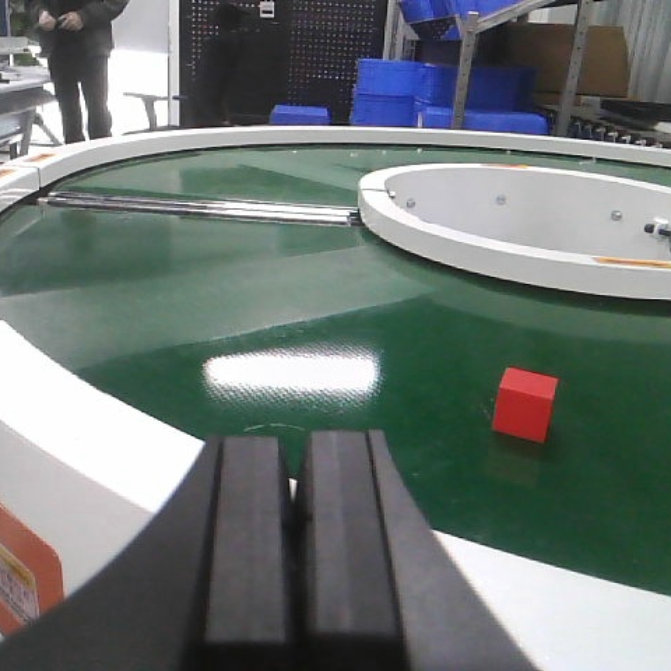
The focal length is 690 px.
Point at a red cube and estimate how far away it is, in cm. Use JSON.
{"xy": [524, 404], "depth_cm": 46.5}
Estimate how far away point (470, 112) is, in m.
2.770
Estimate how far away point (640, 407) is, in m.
0.524
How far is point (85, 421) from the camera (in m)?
0.391
